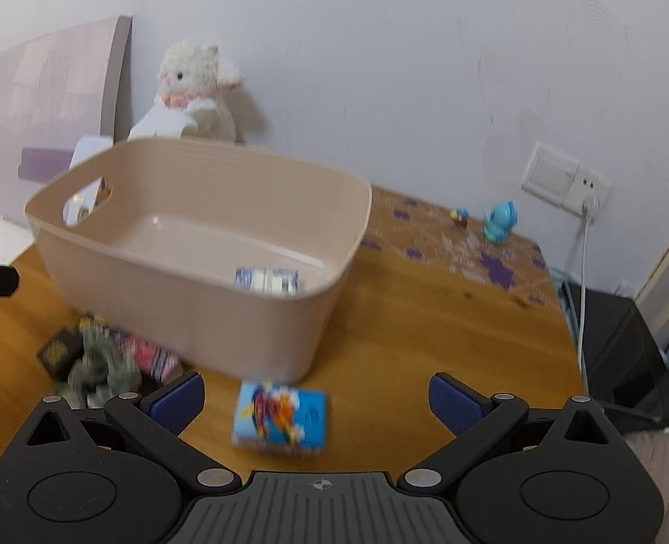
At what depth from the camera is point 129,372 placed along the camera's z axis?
0.708 feet

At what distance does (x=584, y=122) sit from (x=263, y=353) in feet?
1.982

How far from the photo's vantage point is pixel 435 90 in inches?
19.46

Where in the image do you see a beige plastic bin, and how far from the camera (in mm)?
(239, 312), 203 mm

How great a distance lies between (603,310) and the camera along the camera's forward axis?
56.5 cm

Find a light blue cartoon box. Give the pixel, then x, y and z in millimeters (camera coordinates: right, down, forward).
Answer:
(280,417), at (-38, 104, 234)

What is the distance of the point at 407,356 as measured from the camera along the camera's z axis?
0.330 m

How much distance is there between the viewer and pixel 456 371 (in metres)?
0.326

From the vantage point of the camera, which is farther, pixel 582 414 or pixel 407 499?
pixel 582 414

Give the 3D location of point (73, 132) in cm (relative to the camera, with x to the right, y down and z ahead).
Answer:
(-55.6, -31.3, 56.0)

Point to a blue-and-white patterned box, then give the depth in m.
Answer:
(266, 280), 0.338 m

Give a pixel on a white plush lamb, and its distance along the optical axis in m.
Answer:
[192,91], 0.470 m

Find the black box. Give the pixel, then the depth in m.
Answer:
[57,353], 0.217 m

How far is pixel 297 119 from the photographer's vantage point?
578 millimetres

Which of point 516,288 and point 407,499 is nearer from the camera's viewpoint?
point 407,499

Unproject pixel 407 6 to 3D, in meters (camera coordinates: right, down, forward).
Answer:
(0.114, -0.412, 0.421)

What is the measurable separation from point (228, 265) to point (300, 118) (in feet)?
1.097

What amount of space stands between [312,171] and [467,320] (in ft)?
0.788

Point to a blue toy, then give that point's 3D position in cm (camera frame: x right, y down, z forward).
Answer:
(501, 221), at (27.2, -8.6, 52.5)

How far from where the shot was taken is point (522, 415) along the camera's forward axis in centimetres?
7.7

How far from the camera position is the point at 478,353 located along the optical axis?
1.145 feet

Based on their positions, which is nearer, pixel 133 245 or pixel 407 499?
pixel 407 499

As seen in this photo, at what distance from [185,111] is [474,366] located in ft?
1.664
